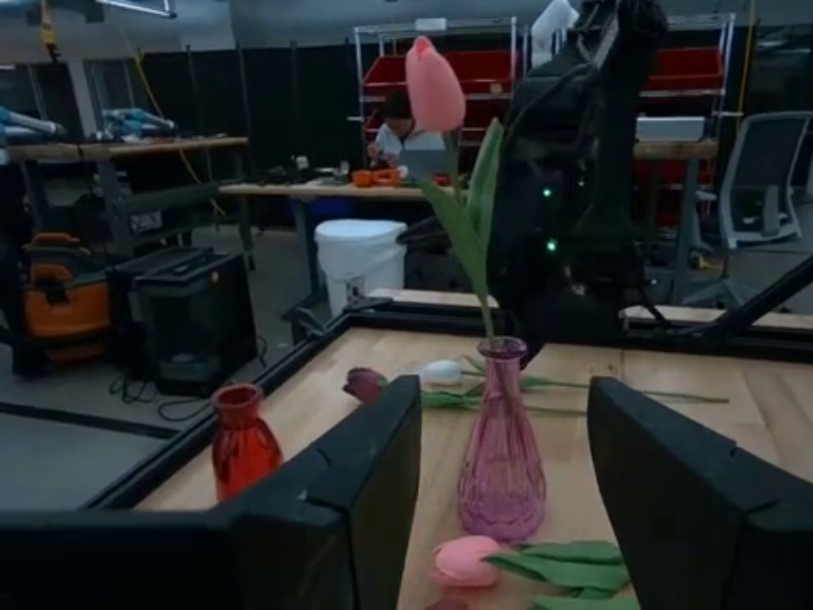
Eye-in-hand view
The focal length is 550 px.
* **the pink tulip near <437, 102> distance from fingertips:** 254 millimetres
* **tool-frame up/down offset to the leaf near <569, 575>:** down 234 millimetres
* **TCP to the pink vase near <502, 480> along tool axis:** 249 millimetres
* **the leaf near <569, 575> left-right relation to gripper:** right
* **the leaf near <569, 575> camera depth:** 362 millimetres
